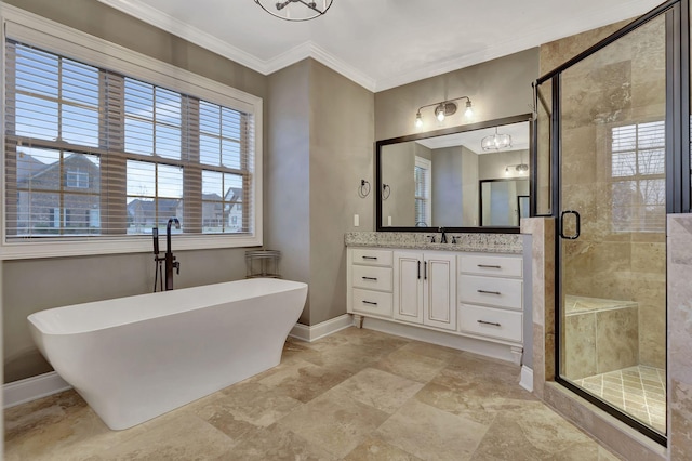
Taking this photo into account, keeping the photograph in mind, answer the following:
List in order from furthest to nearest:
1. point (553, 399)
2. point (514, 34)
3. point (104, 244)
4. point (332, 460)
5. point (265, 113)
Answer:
1. point (265, 113)
2. point (514, 34)
3. point (104, 244)
4. point (553, 399)
5. point (332, 460)

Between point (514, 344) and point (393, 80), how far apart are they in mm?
2833

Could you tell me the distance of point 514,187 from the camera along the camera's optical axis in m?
3.27

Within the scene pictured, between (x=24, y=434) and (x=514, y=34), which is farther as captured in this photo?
(x=514, y=34)

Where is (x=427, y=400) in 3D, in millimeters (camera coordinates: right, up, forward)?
(505, -1053, 2303)

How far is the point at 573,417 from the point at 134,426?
2408 millimetres

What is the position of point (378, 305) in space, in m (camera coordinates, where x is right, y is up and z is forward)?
(0.32, -0.72, 3.58)

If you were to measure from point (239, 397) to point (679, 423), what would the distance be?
7.23ft

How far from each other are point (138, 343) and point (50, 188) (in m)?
1.29

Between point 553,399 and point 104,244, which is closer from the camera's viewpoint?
point 553,399

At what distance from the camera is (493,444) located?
6.19 feet

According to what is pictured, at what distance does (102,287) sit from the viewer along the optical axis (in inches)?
103

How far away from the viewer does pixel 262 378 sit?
8.56 feet

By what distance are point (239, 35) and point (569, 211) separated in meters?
2.88

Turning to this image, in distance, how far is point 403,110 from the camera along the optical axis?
3.97m

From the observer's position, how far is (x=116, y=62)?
267 centimetres

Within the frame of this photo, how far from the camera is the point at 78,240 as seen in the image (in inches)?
99.3

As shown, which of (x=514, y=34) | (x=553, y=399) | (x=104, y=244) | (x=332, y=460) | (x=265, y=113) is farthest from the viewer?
(x=265, y=113)

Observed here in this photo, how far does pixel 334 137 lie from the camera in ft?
12.0

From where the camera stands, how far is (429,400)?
230 centimetres

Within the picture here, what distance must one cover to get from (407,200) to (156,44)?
103 inches

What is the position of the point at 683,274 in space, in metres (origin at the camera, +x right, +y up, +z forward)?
(1.39, -0.18, 1.53)

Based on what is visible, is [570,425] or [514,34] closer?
[570,425]
